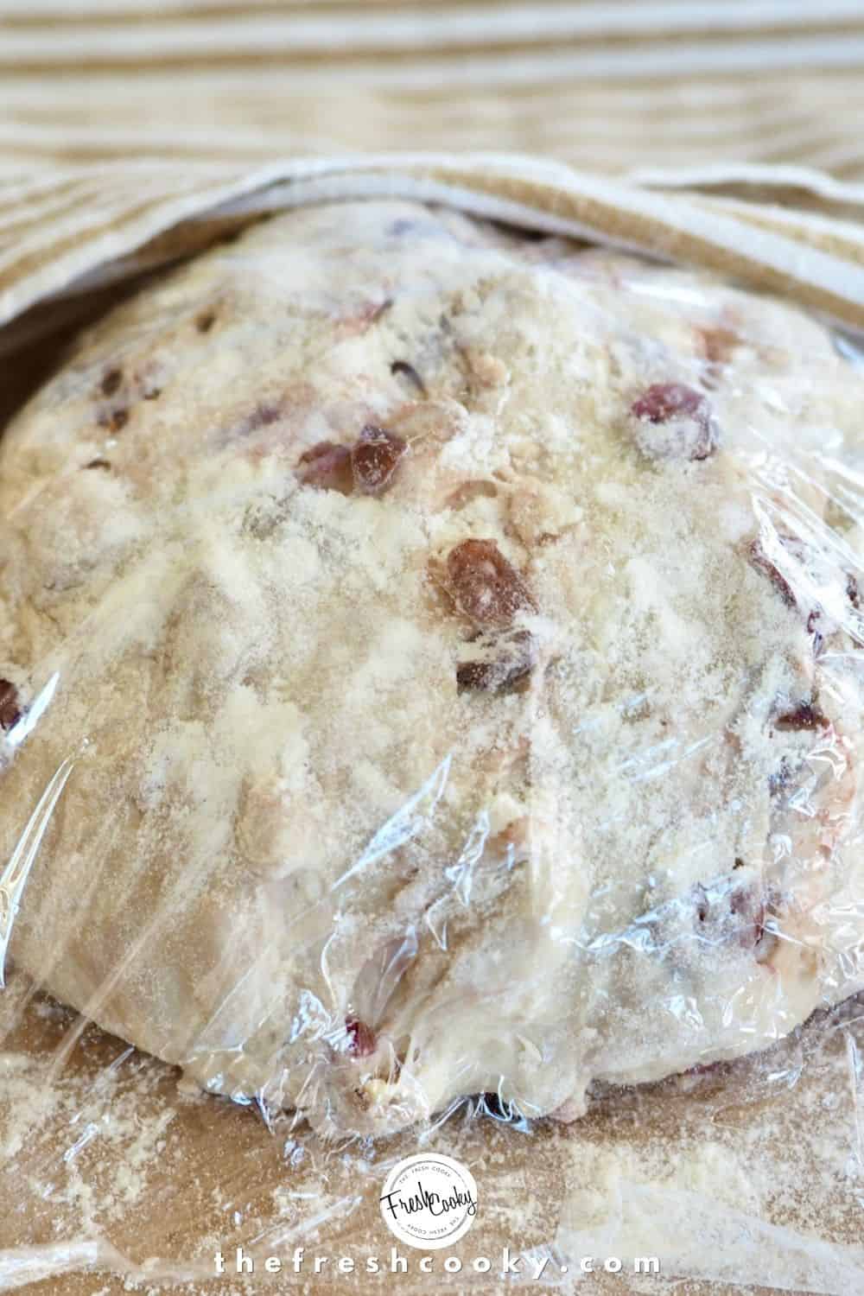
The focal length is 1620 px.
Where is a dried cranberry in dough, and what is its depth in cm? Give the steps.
Pixel: (486, 583)
Endpoints: (454, 547), (514, 616)
Size in the image = √((514 − 454)² + (616 − 547)²) = 91 px
True size ≈ 1.4 cm
Distance from the camera = focal length × true size ÷ size in the image = 1620 × 1.4 ÷ 91 = 24.9 cm
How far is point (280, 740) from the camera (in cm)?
24.6
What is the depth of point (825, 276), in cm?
30.3
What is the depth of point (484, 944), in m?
0.243
